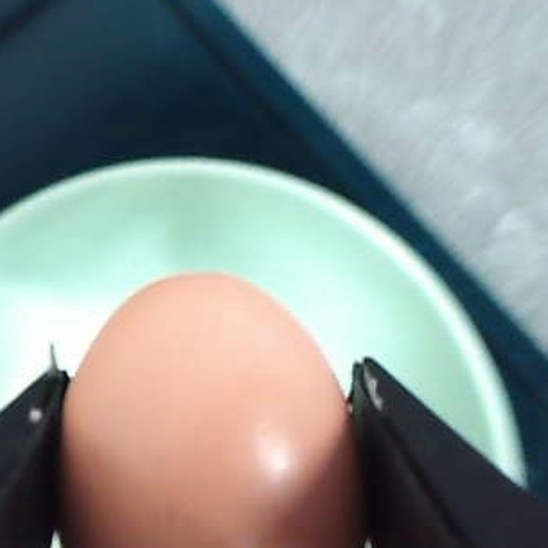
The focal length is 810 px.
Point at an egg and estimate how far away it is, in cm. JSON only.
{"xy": [212, 491], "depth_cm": 10.0}
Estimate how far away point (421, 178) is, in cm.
24.5
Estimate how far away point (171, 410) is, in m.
0.103
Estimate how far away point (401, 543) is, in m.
0.102
